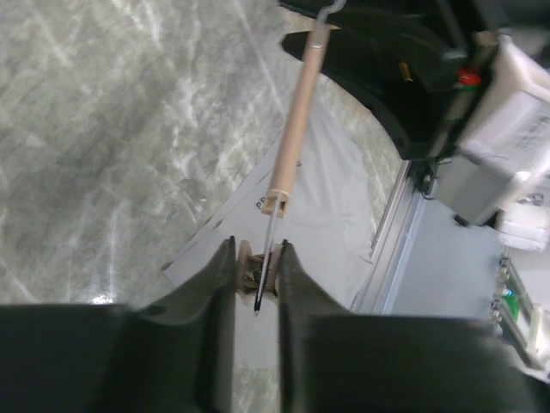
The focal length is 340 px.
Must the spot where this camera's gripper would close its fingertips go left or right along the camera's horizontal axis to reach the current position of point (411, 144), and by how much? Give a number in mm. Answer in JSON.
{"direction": "right", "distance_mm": 84}

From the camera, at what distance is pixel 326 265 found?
1.386 feet

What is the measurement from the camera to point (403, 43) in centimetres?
16.1

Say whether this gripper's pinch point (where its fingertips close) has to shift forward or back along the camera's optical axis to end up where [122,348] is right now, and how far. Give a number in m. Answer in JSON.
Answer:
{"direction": "back", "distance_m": 0.113}

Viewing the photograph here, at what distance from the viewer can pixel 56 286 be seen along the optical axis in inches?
9.32

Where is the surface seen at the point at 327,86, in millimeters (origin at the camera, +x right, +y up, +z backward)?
(70, 158, -435)

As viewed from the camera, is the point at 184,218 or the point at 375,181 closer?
the point at 184,218

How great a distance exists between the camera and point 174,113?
298 mm

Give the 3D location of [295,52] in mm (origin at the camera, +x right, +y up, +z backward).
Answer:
(14, 105, -225)

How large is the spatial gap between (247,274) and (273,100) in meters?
0.28

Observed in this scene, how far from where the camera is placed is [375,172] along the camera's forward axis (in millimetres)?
502

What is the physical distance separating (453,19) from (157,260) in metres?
0.26

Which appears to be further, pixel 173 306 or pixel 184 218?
pixel 184 218

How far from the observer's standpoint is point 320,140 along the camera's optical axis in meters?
0.42

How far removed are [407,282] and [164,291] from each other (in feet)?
1.35

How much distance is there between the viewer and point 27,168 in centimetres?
22.8

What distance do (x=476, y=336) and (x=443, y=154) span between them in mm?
194

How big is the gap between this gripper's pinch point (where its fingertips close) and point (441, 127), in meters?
0.12

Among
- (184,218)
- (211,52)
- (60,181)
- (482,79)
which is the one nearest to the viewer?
(482,79)

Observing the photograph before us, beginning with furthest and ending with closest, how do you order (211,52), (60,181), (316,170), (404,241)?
(404,241) → (316,170) → (211,52) → (60,181)

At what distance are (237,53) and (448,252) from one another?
21.55 inches

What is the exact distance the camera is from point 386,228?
1.689ft

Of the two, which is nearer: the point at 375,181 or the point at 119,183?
the point at 119,183

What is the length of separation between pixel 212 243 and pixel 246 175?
7.9 centimetres

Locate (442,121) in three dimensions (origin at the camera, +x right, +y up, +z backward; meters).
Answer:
(0.088, 0.046, -0.175)

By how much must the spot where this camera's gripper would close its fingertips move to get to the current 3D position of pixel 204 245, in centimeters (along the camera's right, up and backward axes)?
(-5.8, -1.7, -16.4)

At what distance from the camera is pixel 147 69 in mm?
283
